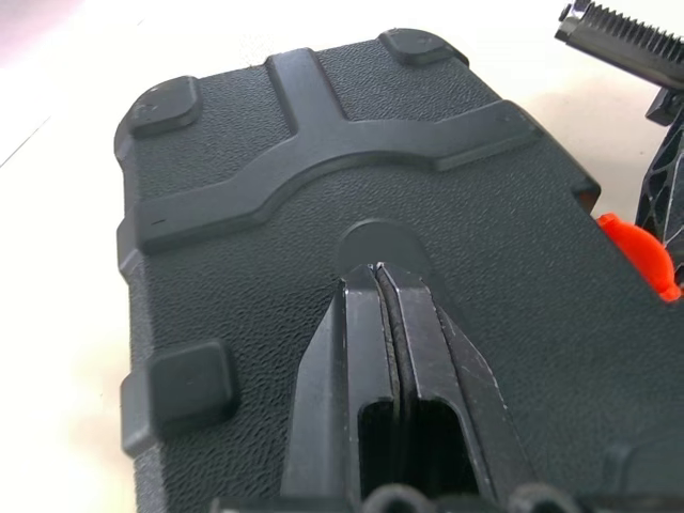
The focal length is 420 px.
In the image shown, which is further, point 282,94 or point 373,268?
point 282,94

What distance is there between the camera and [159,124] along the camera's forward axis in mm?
134

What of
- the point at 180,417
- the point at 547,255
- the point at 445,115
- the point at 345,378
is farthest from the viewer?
the point at 445,115

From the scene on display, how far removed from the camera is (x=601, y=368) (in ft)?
0.297

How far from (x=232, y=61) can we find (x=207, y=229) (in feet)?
0.454

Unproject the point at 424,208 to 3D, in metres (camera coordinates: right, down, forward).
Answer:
(0.022, -0.013, 0.112)

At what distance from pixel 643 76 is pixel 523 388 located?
12.1 centimetres

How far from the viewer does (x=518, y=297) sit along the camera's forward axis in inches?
3.89

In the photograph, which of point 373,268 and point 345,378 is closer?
point 345,378

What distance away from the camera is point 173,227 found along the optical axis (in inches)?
4.37

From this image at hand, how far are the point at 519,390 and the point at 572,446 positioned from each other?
1.4 centimetres

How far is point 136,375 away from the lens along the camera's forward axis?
0.303ft

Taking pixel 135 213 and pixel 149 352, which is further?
pixel 135 213

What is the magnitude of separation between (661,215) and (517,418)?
75 millimetres

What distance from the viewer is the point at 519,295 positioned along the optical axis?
99mm

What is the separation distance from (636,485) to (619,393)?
1.8 cm

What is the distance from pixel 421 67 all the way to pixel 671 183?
0.083m

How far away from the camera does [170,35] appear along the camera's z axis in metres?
0.226

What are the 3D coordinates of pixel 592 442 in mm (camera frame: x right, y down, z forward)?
(50, 37, 84)

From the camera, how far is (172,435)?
0.277ft

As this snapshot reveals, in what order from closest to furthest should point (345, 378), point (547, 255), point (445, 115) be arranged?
1. point (345, 378)
2. point (547, 255)
3. point (445, 115)

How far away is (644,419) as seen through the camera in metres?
0.085

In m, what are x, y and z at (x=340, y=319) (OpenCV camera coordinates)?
(0.000, 0.011, 0.073)
